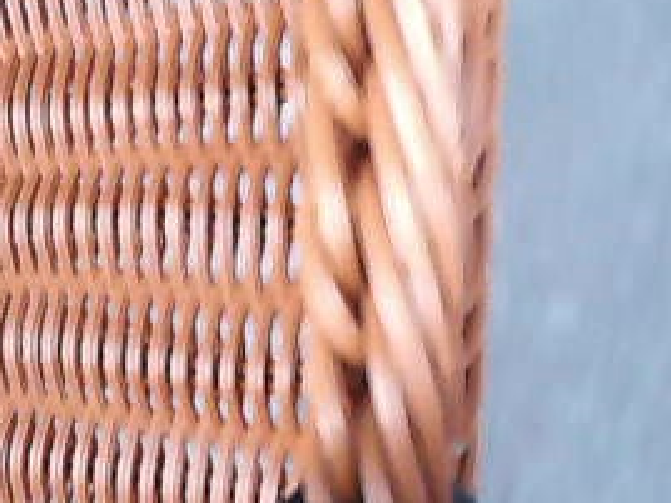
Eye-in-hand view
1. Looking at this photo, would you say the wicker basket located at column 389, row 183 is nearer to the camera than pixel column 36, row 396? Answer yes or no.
yes
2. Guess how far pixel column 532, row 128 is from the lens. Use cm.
44.2
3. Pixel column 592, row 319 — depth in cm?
40.9
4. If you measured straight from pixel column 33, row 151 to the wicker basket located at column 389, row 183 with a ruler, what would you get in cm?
14.6
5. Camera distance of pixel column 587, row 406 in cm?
39.8
